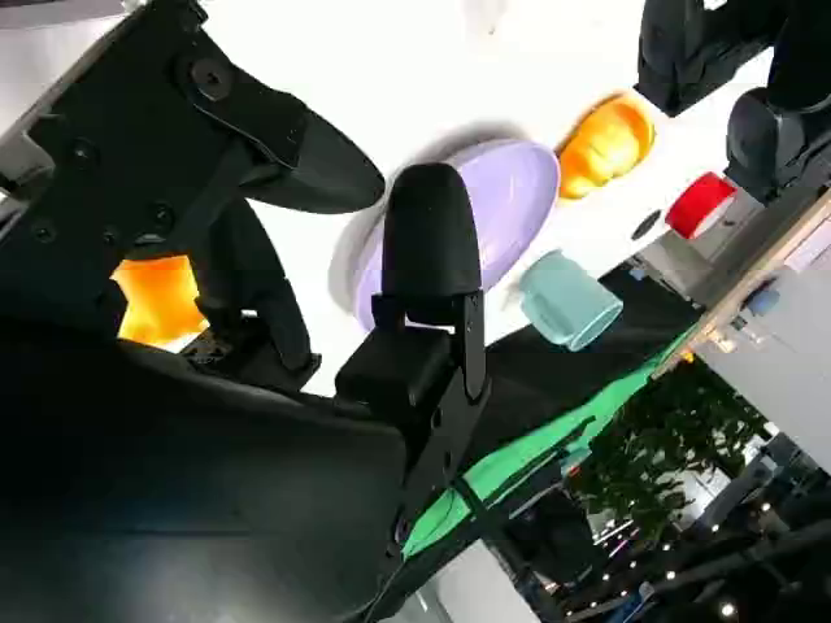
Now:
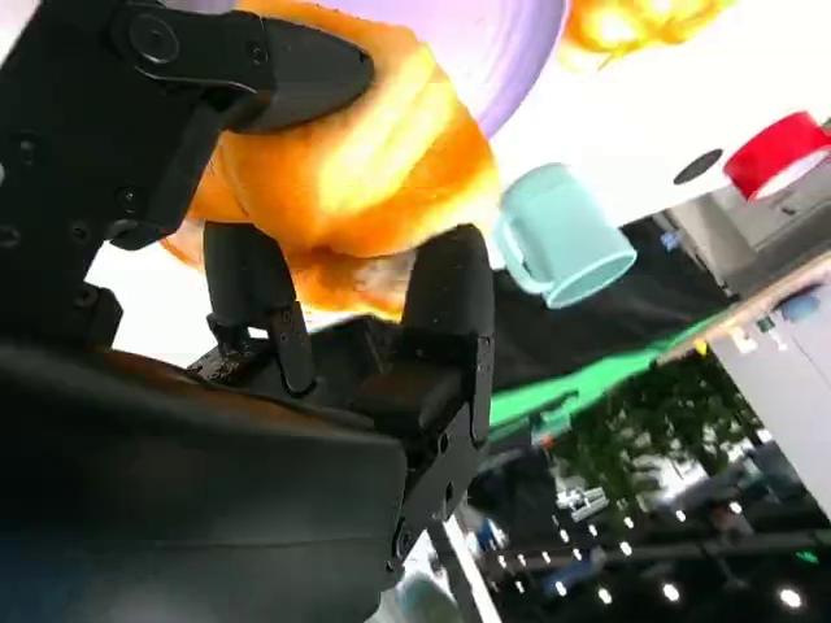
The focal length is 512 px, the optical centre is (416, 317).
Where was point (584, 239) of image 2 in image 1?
[586, 299]
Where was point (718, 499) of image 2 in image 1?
[747, 501]
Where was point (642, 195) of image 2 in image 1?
[610, 251]
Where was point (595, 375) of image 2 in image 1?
[606, 398]
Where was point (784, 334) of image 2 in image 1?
[757, 328]
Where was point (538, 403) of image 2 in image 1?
[563, 434]
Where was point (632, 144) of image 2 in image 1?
[599, 226]
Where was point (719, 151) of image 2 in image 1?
[659, 211]
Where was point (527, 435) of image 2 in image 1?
[557, 467]
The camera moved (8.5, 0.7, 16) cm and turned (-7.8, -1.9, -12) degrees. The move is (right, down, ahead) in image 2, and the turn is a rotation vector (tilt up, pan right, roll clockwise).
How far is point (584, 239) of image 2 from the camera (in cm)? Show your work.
In image 1: (586, 299)
Lens distortion: small
With the camera's turn undone = (586, 299) rotated by (7.8, 1.9, 12) degrees = (614, 267)
Disparity in x = 614 − 584 = 30 px
Pixels from centre = 614 − 416 = 198 px
Depth = (focal length × move right − pixels from centre × move ahead) ÷ disparity = (512 × 8.5 − 198 × 16) ÷ 30 = (4352 − 3168) ÷ 30 = 1184 ÷ 30 = 39.5 cm
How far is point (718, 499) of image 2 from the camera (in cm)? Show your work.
In image 1: (747, 501)
Lens distortion: small
With the camera's turn undone = (747, 501) rotated by (7.8, 1.9, 12) degrees = (718, 493)
Disparity in y = 493 − 499 = -6 px, too small to triangulate
Estimated depth ≈ 362.1 cm
